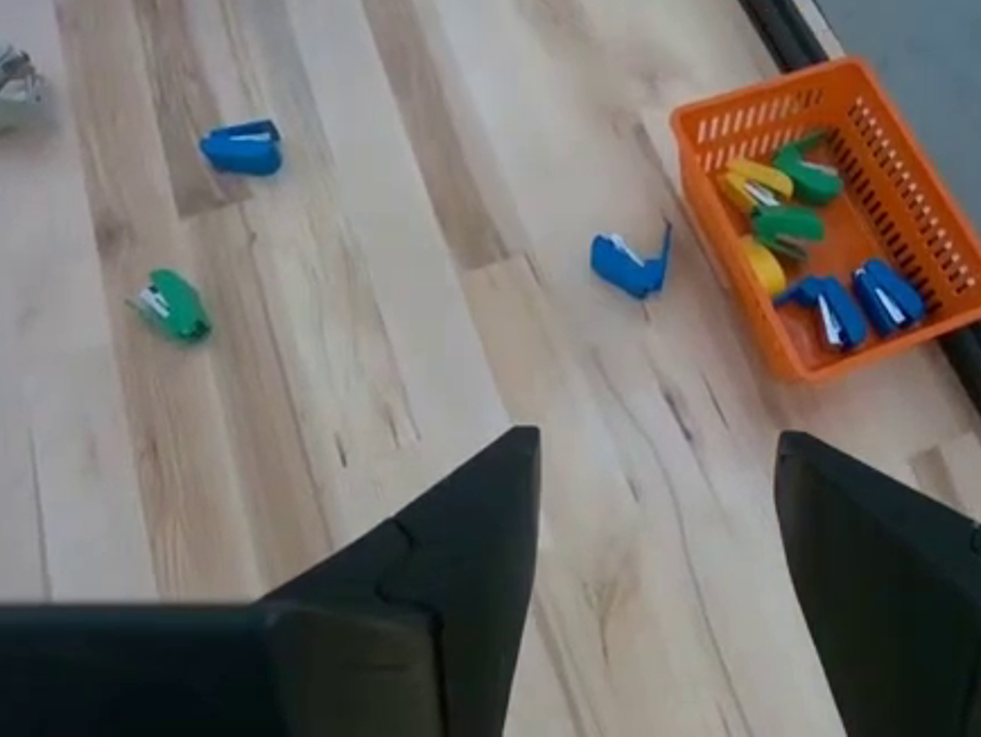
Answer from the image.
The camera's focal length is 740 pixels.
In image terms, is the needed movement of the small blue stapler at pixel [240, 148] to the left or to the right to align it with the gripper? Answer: Right.
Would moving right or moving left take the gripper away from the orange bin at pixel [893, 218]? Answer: Left.
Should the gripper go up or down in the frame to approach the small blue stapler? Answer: Up.
